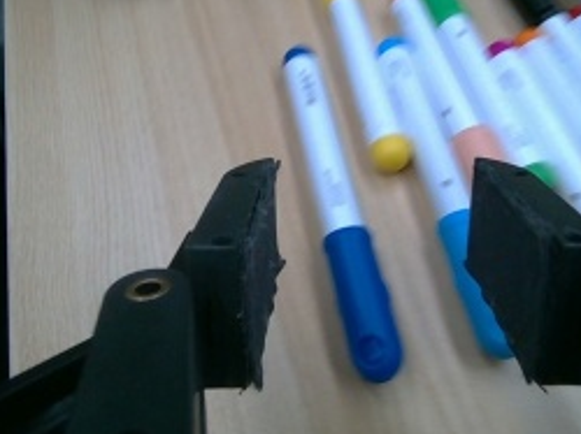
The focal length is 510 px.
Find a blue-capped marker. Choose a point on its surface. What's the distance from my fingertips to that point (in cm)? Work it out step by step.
Where the fingertips would meet: pixel (371, 192), depth ≈ 11.2 cm
Blue-capped marker: pixel (361, 288), depth ≈ 15.6 cm
Forward = object depth − fingertip depth = 15.6 − 11.2 = 4.4 cm
Right of the fingertips ≈ 0.0 cm
Down from the fingertips ≈ 3.2 cm
Total distance = √(forward² + right² + down²) = √(4.4² + 0.0² + 3.2²) = 5.4 cm
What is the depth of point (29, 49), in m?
0.228
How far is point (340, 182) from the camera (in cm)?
17.7
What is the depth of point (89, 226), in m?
0.182
